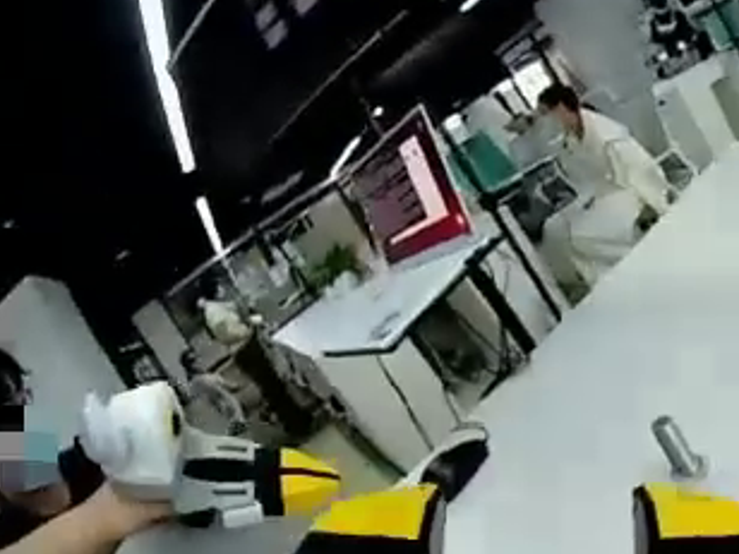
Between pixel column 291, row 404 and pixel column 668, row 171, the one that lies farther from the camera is pixel column 291, row 404.
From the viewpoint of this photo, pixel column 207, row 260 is 5.71 metres away.
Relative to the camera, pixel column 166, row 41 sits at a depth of 2.31 metres.
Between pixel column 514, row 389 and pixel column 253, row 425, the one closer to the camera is pixel column 514, row 389.
